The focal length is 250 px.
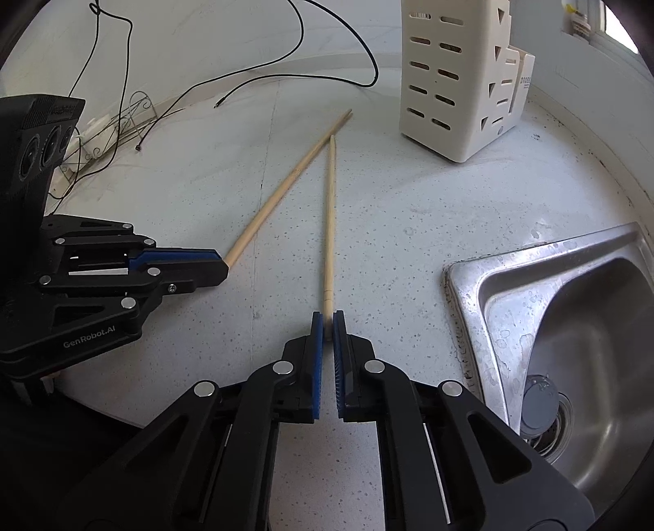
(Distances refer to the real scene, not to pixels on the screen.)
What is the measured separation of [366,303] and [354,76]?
0.421 metres

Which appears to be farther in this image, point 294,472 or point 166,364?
point 166,364

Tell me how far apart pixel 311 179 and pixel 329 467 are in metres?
0.199

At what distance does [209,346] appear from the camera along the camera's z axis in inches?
5.12

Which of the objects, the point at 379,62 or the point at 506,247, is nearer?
the point at 506,247

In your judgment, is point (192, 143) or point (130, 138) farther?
point (130, 138)

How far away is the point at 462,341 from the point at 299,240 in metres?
0.118

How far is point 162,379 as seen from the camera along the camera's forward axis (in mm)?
119

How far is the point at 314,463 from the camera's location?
91mm

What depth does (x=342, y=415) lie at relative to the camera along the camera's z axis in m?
0.068

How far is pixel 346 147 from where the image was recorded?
0.732 ft

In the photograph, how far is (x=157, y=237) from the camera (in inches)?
7.41

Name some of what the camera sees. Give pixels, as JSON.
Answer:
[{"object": "steel sink", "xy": [572, 327]}, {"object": "wire rack", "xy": [110, 127]}]

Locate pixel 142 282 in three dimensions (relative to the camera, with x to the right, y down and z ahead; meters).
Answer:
(-0.087, 0.012, 0.095)

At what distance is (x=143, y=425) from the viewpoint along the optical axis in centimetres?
10.1

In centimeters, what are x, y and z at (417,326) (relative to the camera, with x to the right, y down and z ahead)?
(4.9, 3.7, 12.5)

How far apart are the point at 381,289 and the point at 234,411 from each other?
0.102 metres

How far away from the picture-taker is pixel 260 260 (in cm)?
16.0
